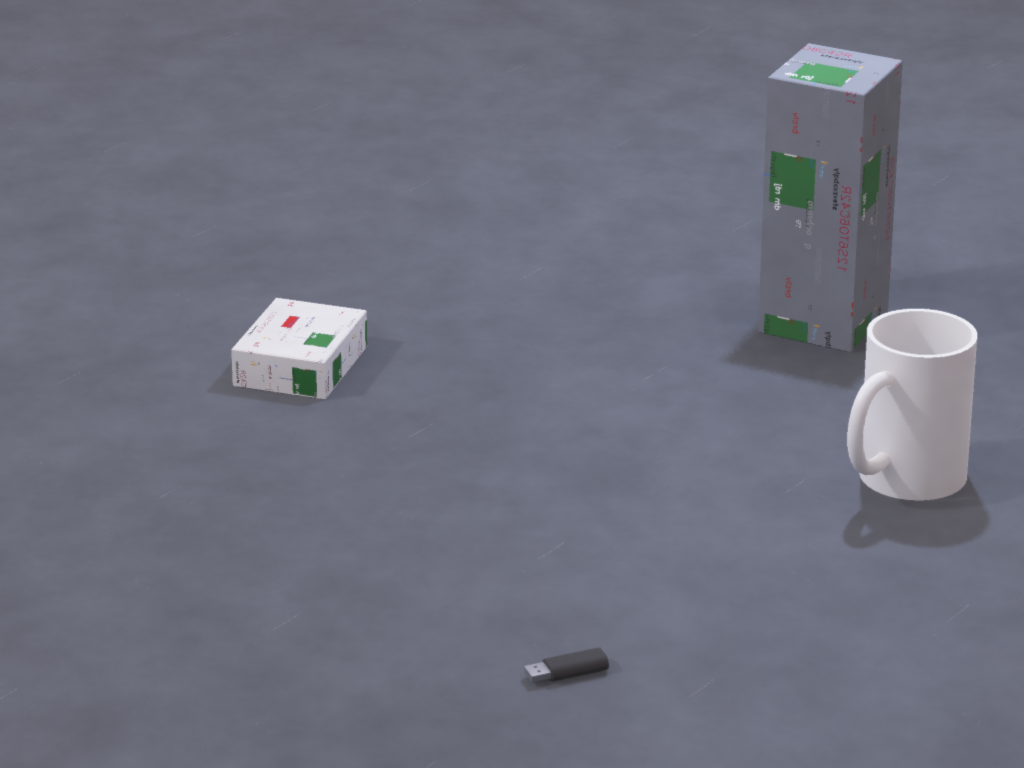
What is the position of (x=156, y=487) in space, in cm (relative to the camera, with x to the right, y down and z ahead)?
(-22.8, 6.6, 211.7)

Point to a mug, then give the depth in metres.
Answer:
[915, 405], 2.073 metres

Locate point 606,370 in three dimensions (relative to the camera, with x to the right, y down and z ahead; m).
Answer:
(0.065, -0.009, 2.265)

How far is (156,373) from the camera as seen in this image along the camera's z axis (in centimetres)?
226.0

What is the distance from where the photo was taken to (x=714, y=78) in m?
2.740

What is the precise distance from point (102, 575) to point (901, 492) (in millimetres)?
507

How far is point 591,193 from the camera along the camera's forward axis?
253.1 centimetres

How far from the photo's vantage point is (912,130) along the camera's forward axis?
8.669 ft

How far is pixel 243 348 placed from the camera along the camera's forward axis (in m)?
2.230

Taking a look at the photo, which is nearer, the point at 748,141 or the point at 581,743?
the point at 581,743

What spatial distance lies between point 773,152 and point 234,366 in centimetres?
39.4

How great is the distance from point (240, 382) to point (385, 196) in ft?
1.086

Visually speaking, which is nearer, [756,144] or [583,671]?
[583,671]

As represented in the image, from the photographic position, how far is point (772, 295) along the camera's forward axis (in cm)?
229.9

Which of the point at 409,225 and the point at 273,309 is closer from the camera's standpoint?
the point at 273,309

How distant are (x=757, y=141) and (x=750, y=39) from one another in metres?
0.222

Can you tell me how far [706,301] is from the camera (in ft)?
7.750

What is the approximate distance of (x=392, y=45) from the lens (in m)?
2.806
